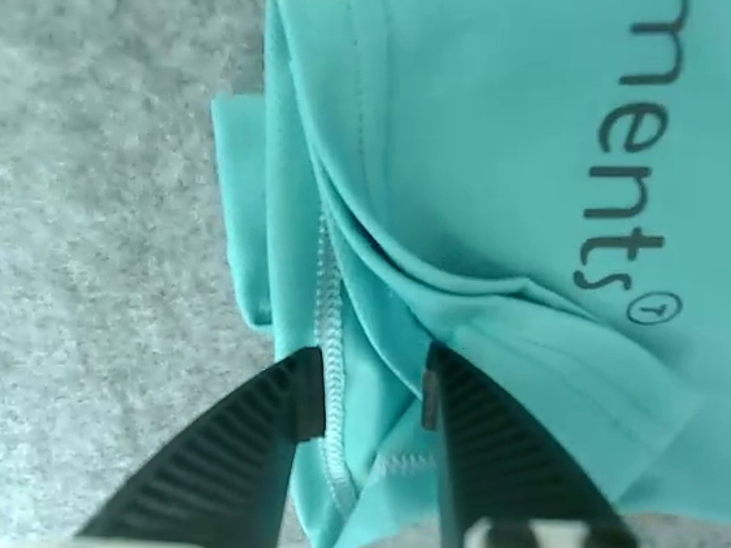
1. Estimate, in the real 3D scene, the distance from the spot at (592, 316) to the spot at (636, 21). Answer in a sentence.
A string stretched from the spot at (592, 316) to the spot at (636, 21) would measure 0.058 meters.
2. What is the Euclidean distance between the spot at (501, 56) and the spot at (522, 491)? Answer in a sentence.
Measured in 3D, the distance from the spot at (501, 56) to the spot at (522, 491) is 0.072 meters.
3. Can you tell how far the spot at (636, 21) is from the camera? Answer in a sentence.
The spot at (636, 21) sits 0.103 meters from the camera.
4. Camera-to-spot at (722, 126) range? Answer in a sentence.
The distance between the lens and the spot at (722, 126) is 0.111 meters.
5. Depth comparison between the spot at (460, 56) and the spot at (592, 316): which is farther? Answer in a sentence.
Between the spot at (460, 56) and the spot at (592, 316), the more distant from the lens is the spot at (592, 316).
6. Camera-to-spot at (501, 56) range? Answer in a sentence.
Measured from the camera, the spot at (501, 56) is 0.103 meters away.
